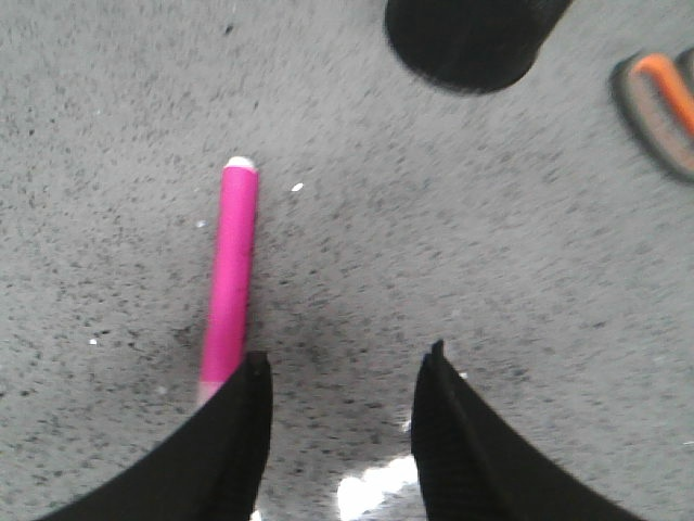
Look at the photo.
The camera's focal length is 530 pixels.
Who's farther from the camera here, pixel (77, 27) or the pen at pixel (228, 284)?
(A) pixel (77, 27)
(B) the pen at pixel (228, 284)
(A) pixel (77, 27)
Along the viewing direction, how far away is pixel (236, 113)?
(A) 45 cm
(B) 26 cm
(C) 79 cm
(B) 26 cm
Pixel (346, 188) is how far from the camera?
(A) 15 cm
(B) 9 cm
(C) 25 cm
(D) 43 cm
(C) 25 cm
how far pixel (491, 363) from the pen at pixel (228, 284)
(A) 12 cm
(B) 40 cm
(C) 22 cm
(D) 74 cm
(A) 12 cm
